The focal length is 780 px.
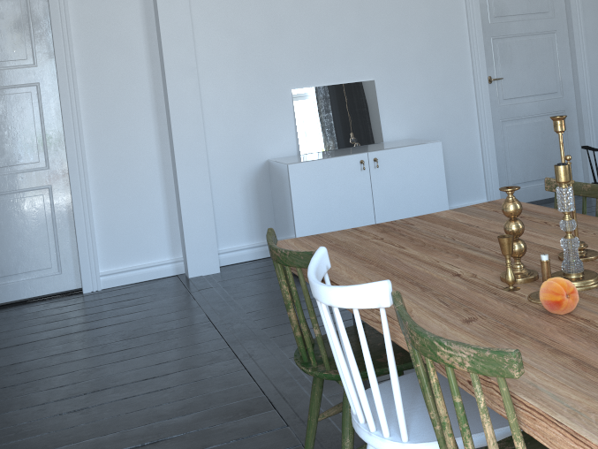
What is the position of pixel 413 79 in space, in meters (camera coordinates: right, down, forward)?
(0.93, -1.16, 6.22)

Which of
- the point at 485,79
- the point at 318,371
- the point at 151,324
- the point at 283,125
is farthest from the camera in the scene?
the point at 485,79

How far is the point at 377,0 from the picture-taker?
6.03 metres

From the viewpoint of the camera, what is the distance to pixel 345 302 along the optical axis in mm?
1845

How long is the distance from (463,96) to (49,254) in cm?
342

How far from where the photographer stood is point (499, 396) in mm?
1469

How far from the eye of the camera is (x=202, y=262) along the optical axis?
5712 millimetres

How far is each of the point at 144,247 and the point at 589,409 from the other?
15.5ft

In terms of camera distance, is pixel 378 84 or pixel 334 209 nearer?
pixel 334 209

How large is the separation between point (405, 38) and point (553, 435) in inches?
204

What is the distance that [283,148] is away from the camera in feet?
19.6

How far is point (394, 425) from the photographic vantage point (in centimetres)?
200

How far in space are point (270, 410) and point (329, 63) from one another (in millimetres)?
3340

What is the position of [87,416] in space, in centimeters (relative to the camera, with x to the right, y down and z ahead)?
(-88, 79, 352)

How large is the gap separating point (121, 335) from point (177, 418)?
1.33 meters

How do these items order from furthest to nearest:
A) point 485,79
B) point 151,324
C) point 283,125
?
point 485,79 > point 283,125 > point 151,324

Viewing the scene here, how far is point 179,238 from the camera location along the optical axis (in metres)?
5.84

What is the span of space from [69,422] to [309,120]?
3.13 m

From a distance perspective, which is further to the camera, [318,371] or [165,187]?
[165,187]

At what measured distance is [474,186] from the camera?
21.4 feet

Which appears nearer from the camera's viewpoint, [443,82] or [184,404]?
[184,404]

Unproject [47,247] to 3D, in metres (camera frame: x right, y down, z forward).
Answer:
(-1.74, 0.14, 5.63)

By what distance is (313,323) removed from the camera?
7.75 feet
